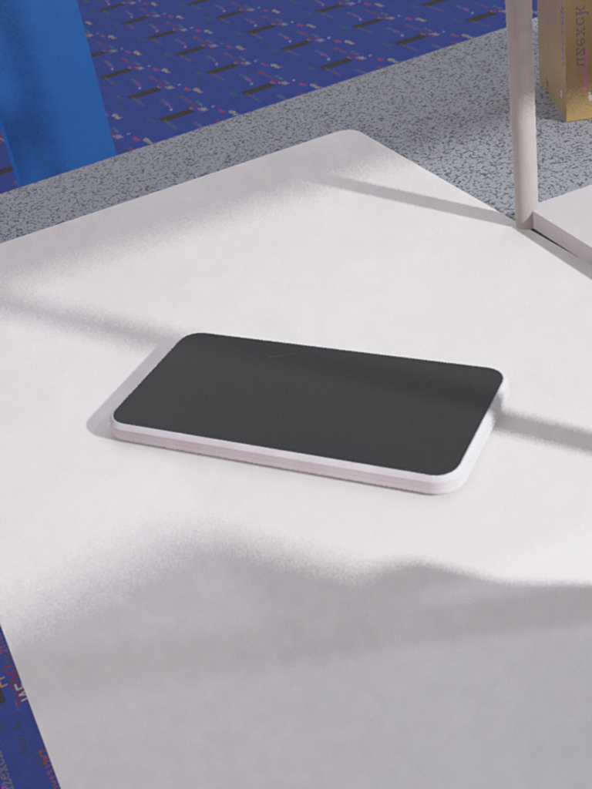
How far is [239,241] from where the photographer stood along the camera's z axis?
572 mm

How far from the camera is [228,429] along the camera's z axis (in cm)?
42.4

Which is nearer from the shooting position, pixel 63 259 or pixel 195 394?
pixel 195 394

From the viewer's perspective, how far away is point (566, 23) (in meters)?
0.605

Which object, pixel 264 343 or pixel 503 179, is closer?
pixel 264 343

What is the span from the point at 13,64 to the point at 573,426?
69.57 inches

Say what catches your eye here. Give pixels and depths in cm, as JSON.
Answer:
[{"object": "phone", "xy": [317, 410], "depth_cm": 42.6}]

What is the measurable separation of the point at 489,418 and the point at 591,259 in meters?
0.128

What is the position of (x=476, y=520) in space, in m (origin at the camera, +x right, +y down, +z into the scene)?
(0.060, 0.042, 0.374)

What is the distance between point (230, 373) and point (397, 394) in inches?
2.84

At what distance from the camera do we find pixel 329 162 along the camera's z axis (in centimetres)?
63.7

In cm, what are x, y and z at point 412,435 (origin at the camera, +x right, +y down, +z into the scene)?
(4.2, 1.5, 40.4)

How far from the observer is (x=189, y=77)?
2862 mm

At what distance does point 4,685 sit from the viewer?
4.059 feet

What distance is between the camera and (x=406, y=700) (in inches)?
12.49

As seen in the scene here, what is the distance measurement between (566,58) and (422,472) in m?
0.329

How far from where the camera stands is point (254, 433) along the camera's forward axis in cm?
42.0

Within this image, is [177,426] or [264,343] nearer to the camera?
[177,426]
